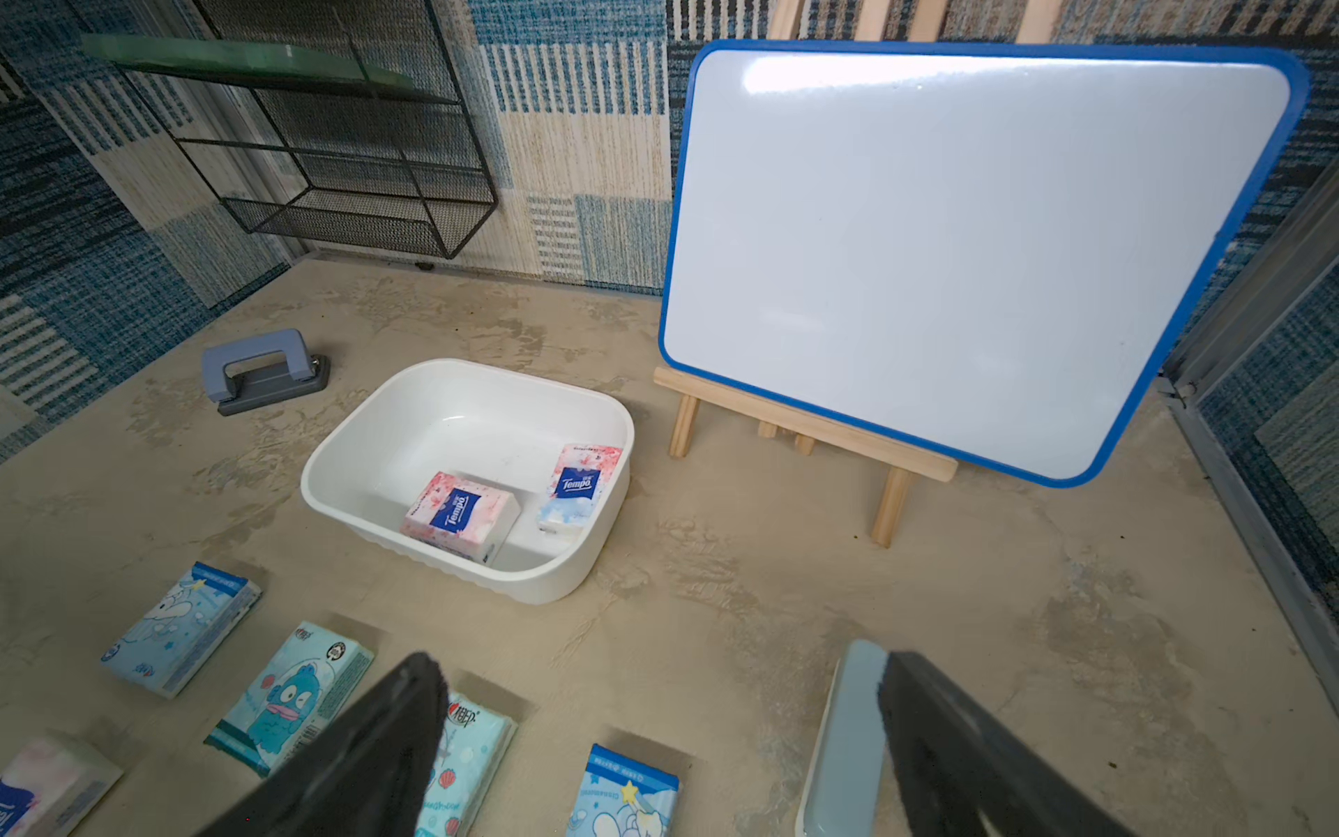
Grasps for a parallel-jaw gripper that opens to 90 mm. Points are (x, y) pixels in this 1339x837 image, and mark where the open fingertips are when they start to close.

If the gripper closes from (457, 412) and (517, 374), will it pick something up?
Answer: No

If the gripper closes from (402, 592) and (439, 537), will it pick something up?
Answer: Yes

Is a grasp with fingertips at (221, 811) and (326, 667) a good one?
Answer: No

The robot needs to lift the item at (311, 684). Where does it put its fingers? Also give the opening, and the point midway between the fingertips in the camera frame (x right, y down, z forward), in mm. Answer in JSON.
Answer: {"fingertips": [[238, 774], [351, 631]], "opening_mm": 87, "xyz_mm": [-242, 176, 313]}

